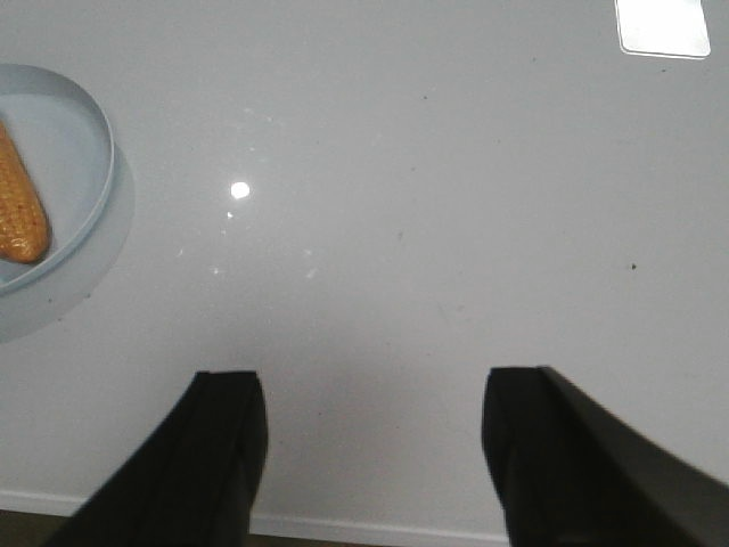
- point [154, 247] depth (from camera): 36.8 cm
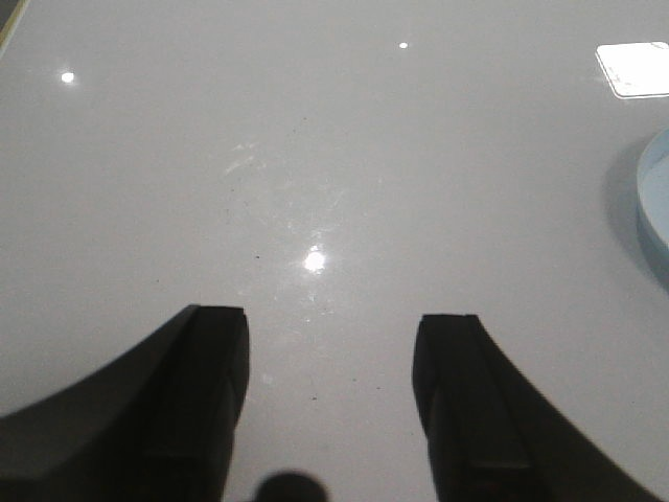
- point [397, 250] depth (from camera): 37.8 cm
